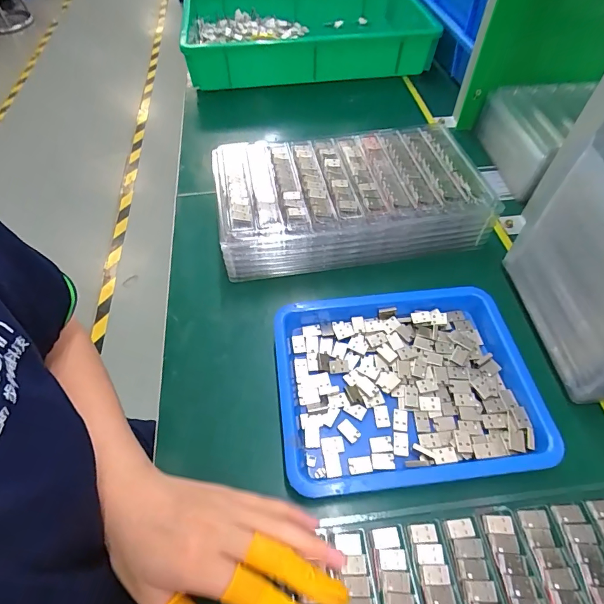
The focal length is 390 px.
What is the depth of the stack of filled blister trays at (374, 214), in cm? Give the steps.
Opposite edges: (219, 234), (501, 202)
Actual size ~ 33.6 cm
Apparent size = sqrt((501 - 219)**2 + (234 - 202)**2) = 284 px
Depth = focal length * actual size / apparent size = 390 * 33.6 / 284 = 46.1 cm
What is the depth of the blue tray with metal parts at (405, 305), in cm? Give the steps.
Opposite edges: (283, 455), (554, 420)
Actual size ~ 24.3 cm
Apparent size = sqrt((554 - 283)**2 + (455 - 420)**2) = 273 px
Depth = focal length * actual size / apparent size = 390 * 24.3 / 273 = 34.7 cm
